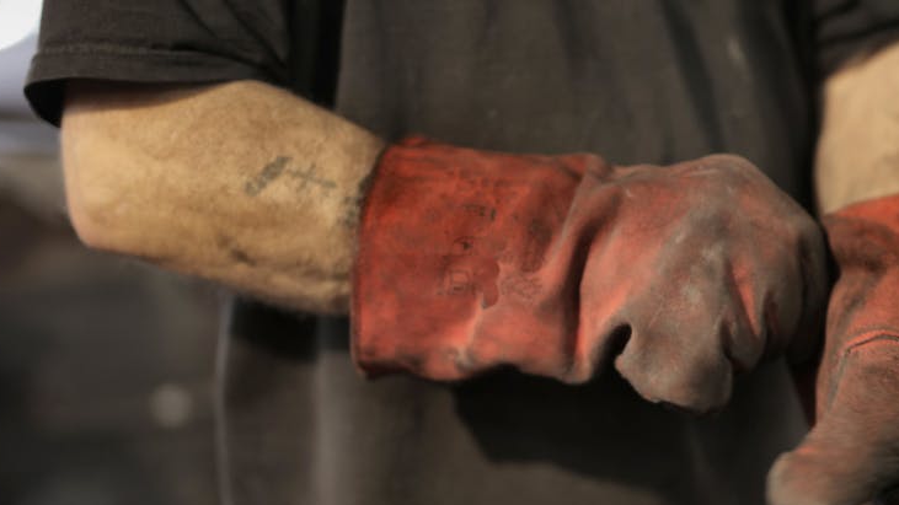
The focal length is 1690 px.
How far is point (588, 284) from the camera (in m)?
0.905
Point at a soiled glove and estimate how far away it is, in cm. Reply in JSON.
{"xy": [581, 269], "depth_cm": 90.7}
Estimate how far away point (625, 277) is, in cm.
88.8
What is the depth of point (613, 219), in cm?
90.4
